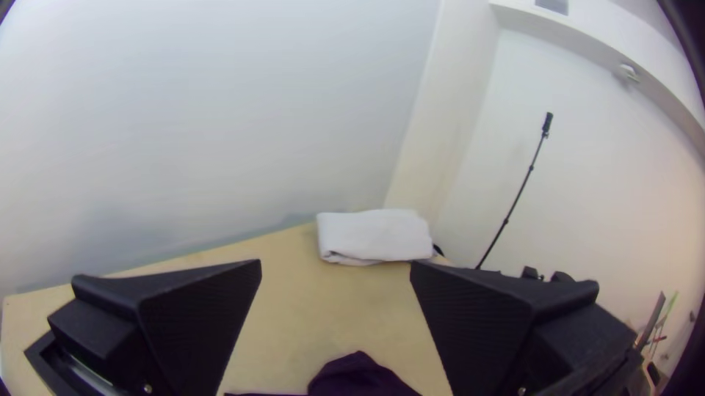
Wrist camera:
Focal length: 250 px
1. Find the distance between the spot at (388, 48) and the camera. Give it in cm. Number only.
75.5
2. Can you tell how far the spot at (415, 373) is from the camera, in cm? Number only.
37.0
3. How far do you reckon the spot at (160, 227) is from the spot at (415, 373), in cm? Number only.
67.4
